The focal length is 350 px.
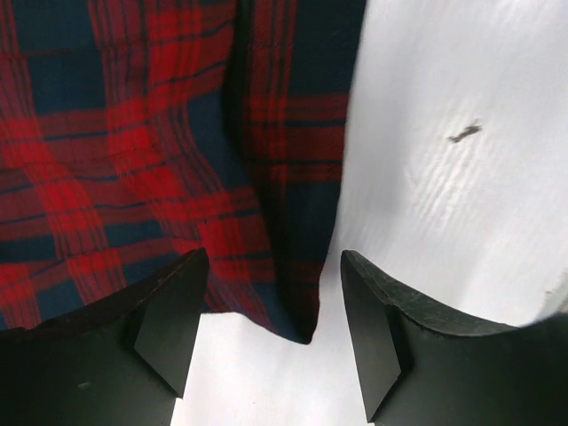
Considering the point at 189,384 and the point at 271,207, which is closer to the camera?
the point at 271,207

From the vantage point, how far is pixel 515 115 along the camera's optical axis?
0.14 metres

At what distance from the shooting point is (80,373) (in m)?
0.06

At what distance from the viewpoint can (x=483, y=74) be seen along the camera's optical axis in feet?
0.44

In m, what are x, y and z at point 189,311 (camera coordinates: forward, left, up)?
(0.125, 0.035, -0.034)

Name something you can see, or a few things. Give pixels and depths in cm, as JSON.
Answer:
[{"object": "skirt", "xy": [133, 151], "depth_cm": 17.1}]

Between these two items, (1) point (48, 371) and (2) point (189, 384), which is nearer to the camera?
(1) point (48, 371)

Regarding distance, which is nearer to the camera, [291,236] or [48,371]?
[48,371]

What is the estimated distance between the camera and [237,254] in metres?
0.17

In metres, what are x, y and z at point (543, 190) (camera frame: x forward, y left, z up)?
(0.147, -0.110, 0.012)

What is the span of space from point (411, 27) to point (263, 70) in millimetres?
61

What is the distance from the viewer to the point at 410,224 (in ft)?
0.55

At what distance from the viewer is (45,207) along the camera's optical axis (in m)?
0.21

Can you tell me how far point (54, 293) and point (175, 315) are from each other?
0.555ft

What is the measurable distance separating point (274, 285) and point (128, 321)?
3.87 inches

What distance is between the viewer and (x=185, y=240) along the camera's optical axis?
0.18 metres

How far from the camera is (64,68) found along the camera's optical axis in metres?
0.17

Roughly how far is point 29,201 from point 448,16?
0.24 meters
